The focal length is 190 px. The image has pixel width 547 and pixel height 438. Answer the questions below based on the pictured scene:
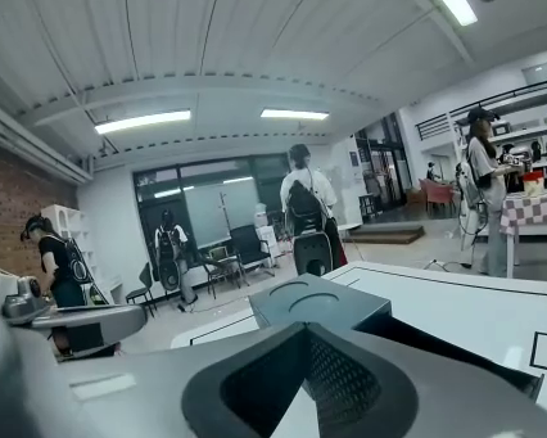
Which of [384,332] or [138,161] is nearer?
[384,332]

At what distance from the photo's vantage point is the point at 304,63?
2209 mm

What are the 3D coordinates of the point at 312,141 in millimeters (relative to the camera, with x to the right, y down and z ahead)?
(927, -1930, 4620)

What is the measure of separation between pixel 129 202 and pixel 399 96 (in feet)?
18.478

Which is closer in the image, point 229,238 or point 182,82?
point 182,82

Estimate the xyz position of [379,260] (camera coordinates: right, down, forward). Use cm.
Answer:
(162.2, 63.1, 266.3)

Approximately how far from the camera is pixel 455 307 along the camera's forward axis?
0.219 m

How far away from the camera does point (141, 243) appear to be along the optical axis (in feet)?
11.553

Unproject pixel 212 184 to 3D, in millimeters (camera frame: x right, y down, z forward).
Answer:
(-1320, -747, 4200)

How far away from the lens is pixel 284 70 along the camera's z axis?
2.311m

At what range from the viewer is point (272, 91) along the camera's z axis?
2.495m

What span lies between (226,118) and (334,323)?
3774 mm

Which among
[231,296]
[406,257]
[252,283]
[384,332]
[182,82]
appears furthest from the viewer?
[252,283]

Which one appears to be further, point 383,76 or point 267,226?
point 267,226

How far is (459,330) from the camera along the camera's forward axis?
17.4 cm

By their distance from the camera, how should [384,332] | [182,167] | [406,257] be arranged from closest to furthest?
[384,332]
[406,257]
[182,167]

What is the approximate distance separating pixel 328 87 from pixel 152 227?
4.104m

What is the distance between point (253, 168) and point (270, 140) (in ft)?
2.599

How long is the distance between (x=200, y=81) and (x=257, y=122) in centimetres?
170.3

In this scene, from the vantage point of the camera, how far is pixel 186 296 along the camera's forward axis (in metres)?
3.034

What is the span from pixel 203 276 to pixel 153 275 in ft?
3.205

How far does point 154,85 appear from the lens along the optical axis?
1.937 meters

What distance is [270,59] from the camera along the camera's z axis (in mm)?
2076
